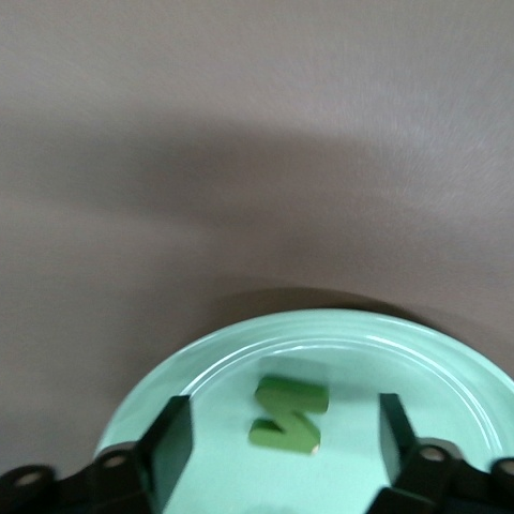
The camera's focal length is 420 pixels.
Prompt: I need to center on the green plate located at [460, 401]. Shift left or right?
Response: Right.

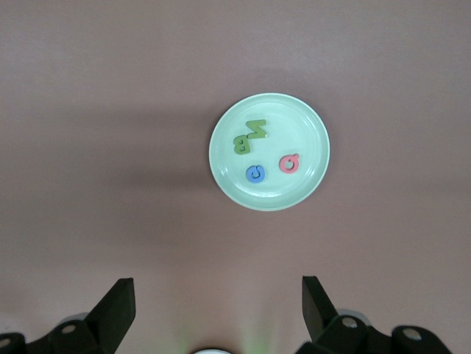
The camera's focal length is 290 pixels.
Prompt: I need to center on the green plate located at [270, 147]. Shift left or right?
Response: Right.

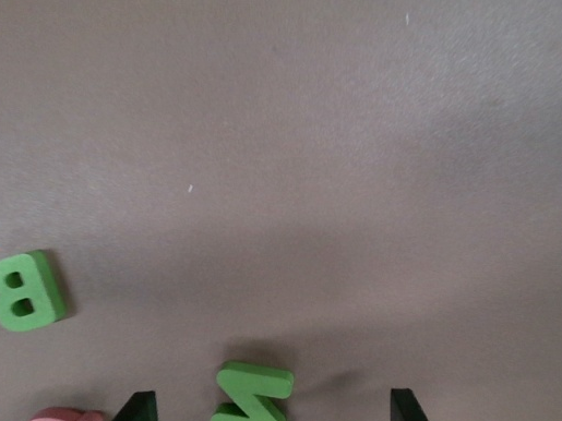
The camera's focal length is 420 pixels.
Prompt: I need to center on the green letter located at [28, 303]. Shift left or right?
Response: Left.

